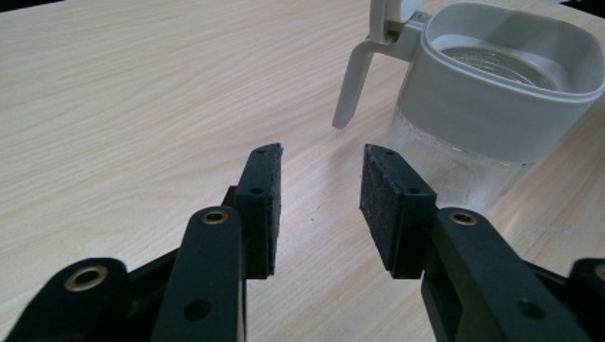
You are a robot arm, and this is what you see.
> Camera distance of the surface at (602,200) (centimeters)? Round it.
Estimated at 21 cm.
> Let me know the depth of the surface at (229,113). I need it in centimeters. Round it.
I'd estimate 25 cm.
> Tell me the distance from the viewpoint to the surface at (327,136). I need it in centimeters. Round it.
Close to 24 cm.
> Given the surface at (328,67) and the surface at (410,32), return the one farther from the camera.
That's the surface at (328,67).
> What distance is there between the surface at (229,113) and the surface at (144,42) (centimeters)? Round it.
Close to 15 cm.
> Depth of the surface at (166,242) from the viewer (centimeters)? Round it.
Somewhere near 18 cm.
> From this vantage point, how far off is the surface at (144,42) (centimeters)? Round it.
Approximately 32 cm.
